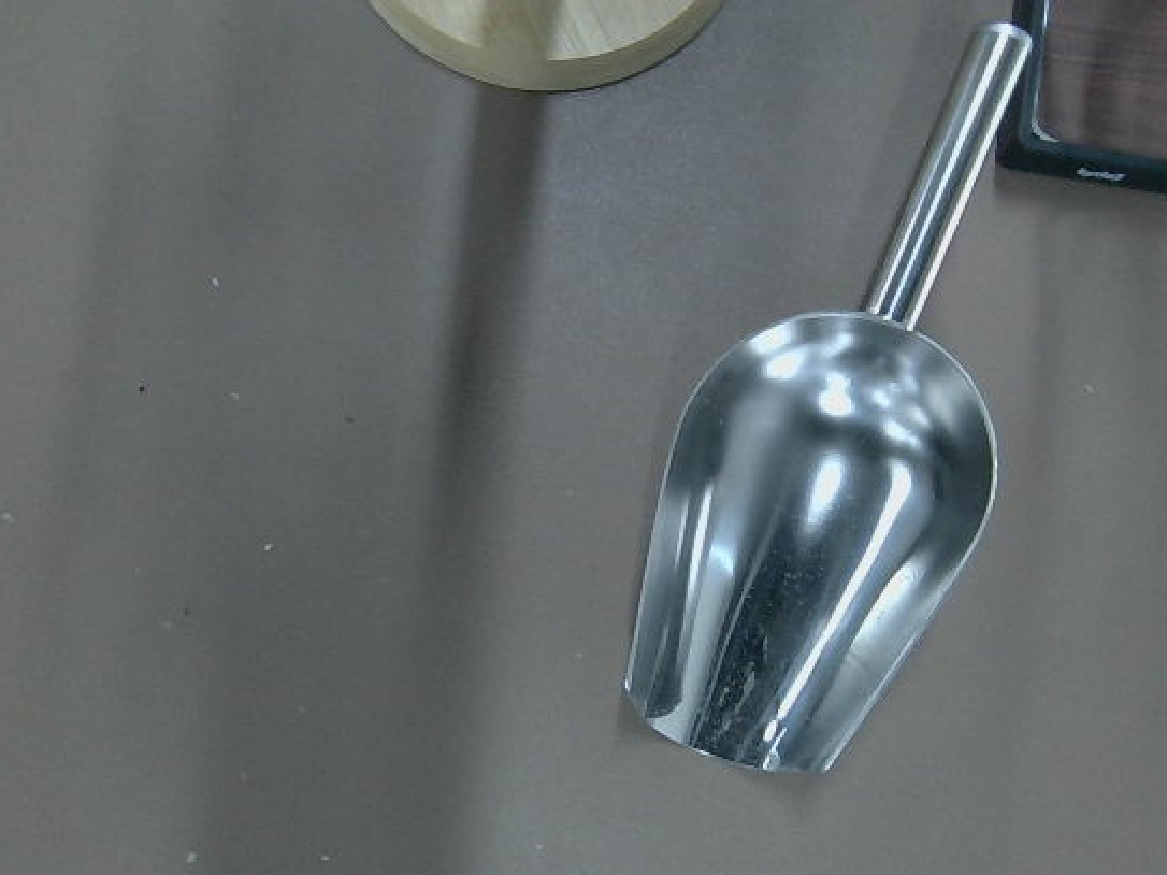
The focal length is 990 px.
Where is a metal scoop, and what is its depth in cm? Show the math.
Pixel: (815, 551)
Edge pixels: (750, 336), (998, 460)
Span in the image = sqrt((998 - 750)^2 + (460 - 336)^2) = 277 px
Physical span: about 8.4 cm
Distance = focal length * physical span / span in the image = 990 * 8.4 / 277 = 30.0 cm
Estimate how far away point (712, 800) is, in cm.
33.4
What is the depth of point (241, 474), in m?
0.335
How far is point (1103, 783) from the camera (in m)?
0.339
